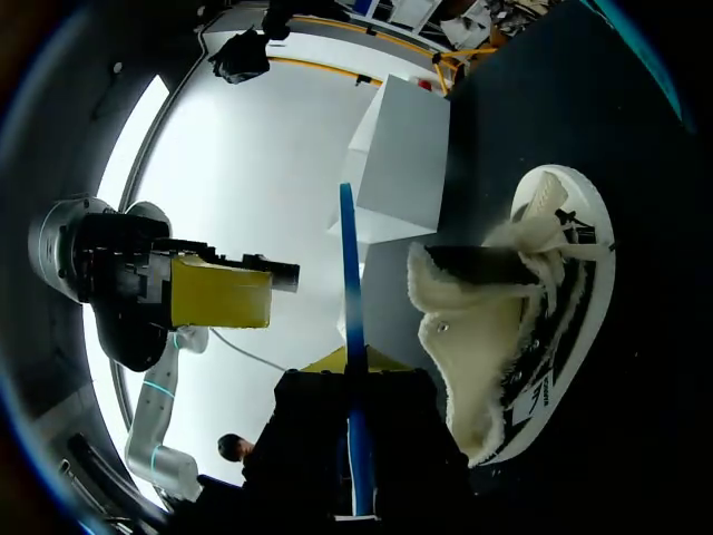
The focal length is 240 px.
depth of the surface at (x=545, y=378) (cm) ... 9.7
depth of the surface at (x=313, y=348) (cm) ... 158.3
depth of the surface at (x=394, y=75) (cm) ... 160.8
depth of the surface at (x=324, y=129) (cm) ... 151.7
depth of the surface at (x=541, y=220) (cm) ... 9.9
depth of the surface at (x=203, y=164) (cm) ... 134.1
